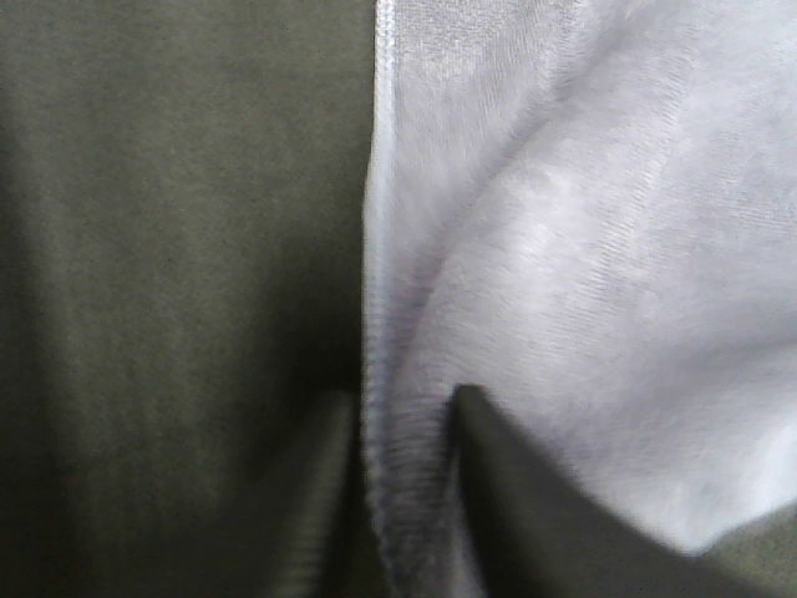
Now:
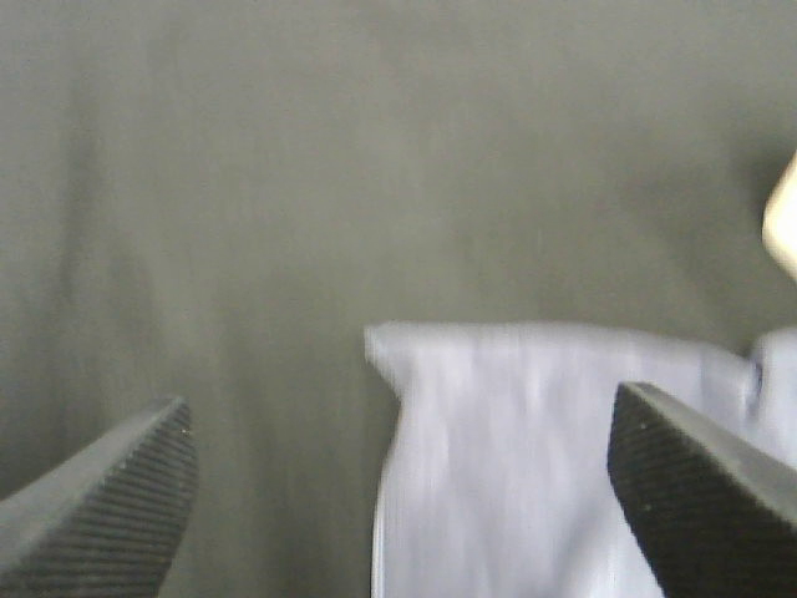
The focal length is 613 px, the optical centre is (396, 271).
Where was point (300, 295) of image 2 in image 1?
out of view
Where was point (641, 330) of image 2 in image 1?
out of view
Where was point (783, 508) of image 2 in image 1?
on the gripper
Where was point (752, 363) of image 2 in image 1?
out of view
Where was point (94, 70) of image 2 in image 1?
out of view
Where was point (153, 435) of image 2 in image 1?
on the gripper
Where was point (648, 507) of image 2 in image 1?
on the gripper
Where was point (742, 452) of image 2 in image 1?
on the gripper
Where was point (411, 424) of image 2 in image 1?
out of view
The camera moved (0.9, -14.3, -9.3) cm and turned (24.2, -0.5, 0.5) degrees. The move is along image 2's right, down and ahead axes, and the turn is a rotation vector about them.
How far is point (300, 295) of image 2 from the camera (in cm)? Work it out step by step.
Match in image 1: out of view, so can't triangulate
Depth by eye ≈ 41.2 cm
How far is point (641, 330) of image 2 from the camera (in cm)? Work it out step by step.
Match in image 1: out of view, so can't triangulate
Depth by eye ≈ 42.6 cm
